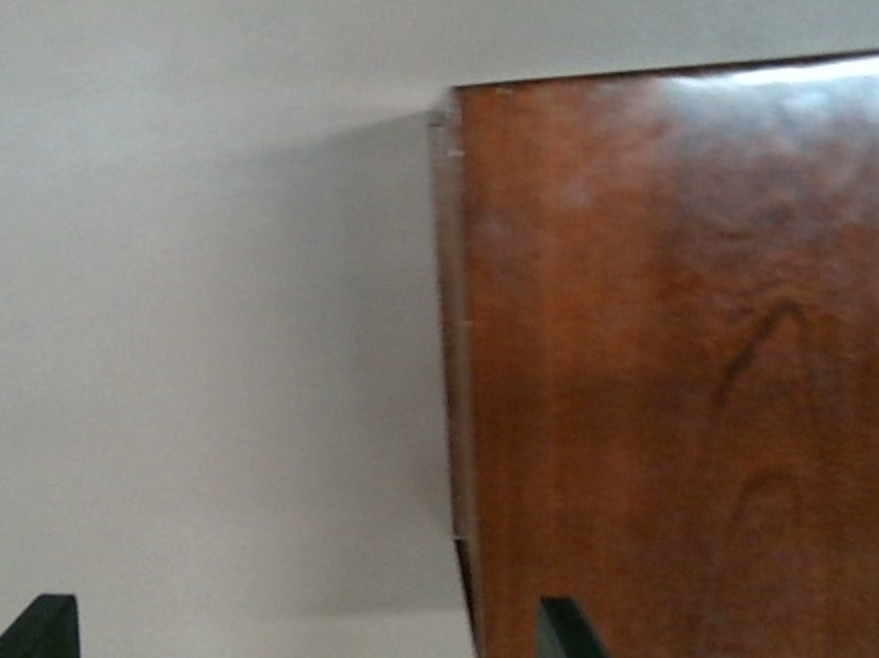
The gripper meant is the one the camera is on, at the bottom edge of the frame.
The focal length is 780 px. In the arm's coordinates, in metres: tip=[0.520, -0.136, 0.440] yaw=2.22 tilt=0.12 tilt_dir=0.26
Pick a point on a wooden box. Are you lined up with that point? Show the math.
Wooden box: pixel (717, 275)
Where the gripper would land: (368, 309)
Gap right in the picture ≈ 0.177 m
Gap up in the picture ≈ 0.048 m
Picture right, in the arm's axes = (cos(yaw), sin(yaw)) = (cos(2.22), sin(2.22)) = (-0.605, 0.797)
Picture up, in the arm's axes = (-sin(yaw), cos(yaw)) = (-0.797, -0.605)
Move = gap right × picture right + gap up × picture up = 0.177 × (-0.605, 0.797) + 0.048 × (-0.797, -0.605) = (-0.145, 0.112) m
Target = tip + move = (0.520, -0.136) + (-0.145, 0.112) = (0.375, -0.024) m
Distance to move = √((-0.145)² + 0.112²) = 0.183 m
Lined up (within 0.02 m)? 0.183 ≥ 0.02, so no
